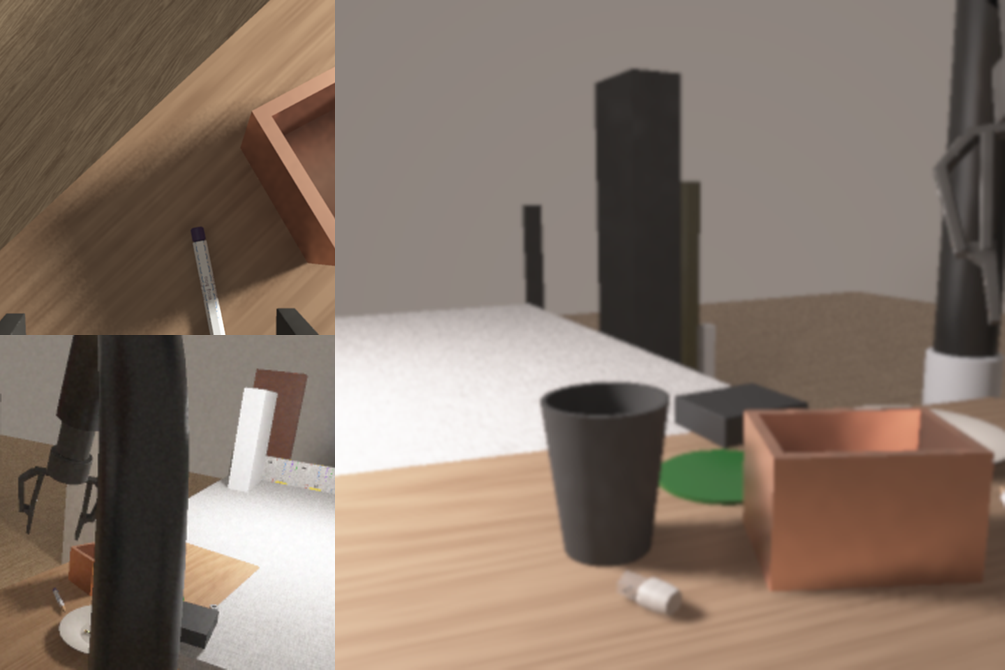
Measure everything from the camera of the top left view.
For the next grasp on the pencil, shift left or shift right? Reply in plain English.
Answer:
Relative to the end effector, the pencil falls on the right.
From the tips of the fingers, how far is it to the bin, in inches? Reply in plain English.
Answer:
The separation between the fingertips and the bin measures 7.2 in.
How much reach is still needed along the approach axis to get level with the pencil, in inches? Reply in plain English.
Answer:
The pencil lies ahead of the gripper tips, along the gripper axis, by 4.7 in.
